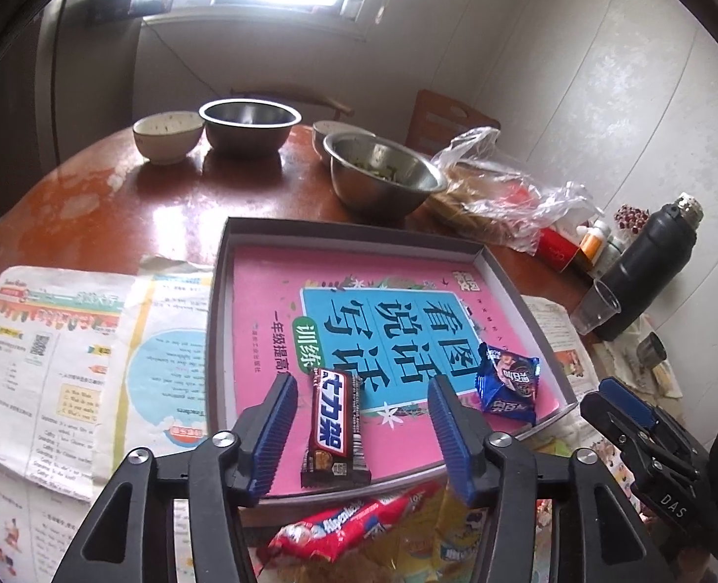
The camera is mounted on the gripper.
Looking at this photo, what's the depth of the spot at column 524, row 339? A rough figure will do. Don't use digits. twenty-nine centimetres
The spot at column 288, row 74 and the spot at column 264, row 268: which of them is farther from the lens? the spot at column 288, row 74
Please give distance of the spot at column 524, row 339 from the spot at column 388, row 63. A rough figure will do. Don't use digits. one hundred twenty-six centimetres
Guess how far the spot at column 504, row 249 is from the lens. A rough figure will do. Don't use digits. forty-six centimetres
